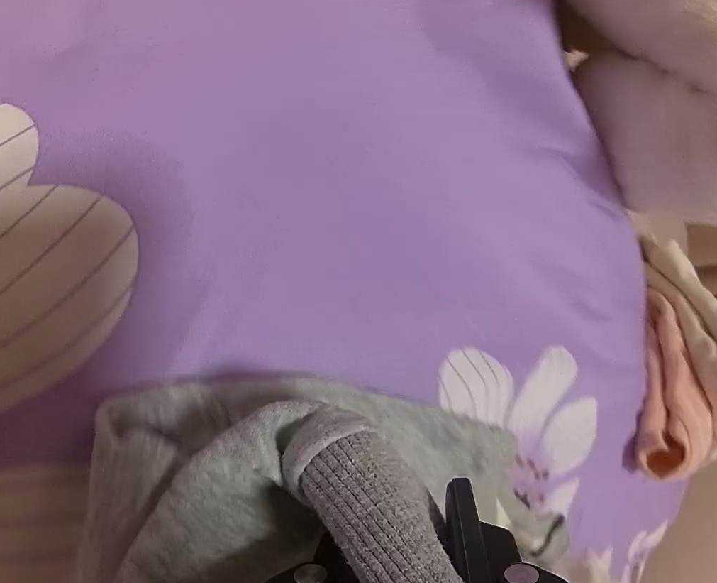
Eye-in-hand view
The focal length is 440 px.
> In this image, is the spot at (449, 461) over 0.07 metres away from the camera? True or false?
True.
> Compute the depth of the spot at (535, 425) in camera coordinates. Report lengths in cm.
26.2 centimetres.
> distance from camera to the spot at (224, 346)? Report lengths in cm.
12.4 centimetres.
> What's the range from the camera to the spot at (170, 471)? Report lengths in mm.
92 millimetres.
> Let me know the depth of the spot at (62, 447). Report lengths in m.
0.085 metres.
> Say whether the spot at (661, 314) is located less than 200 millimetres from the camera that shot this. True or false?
False.
